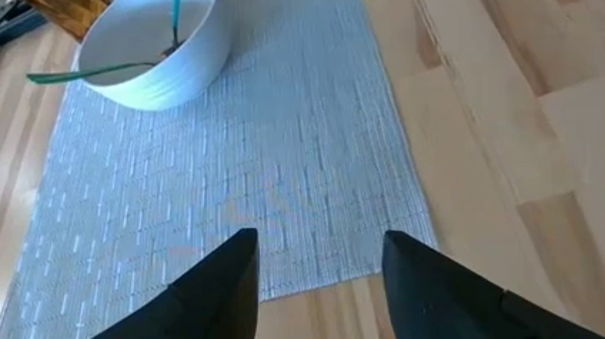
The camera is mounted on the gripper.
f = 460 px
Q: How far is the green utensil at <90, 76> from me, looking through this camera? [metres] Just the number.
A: 0.423
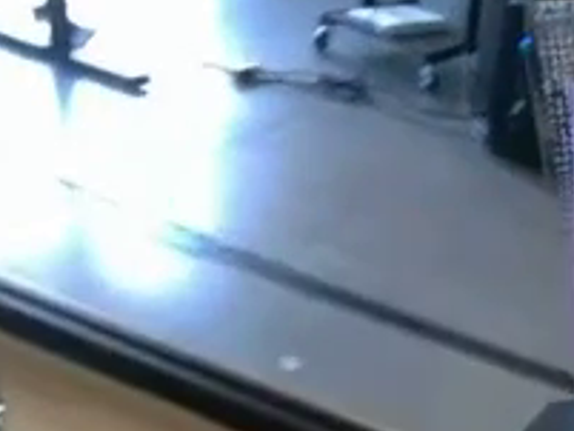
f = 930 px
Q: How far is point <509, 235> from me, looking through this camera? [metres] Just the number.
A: 2.360
